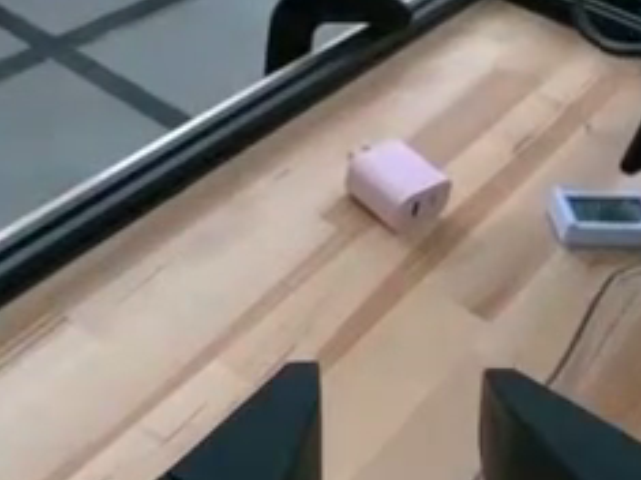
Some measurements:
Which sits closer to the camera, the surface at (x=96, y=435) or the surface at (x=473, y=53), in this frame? the surface at (x=96, y=435)
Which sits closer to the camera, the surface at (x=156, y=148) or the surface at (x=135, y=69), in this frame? the surface at (x=156, y=148)
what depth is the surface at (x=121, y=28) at approximately 2.50 m
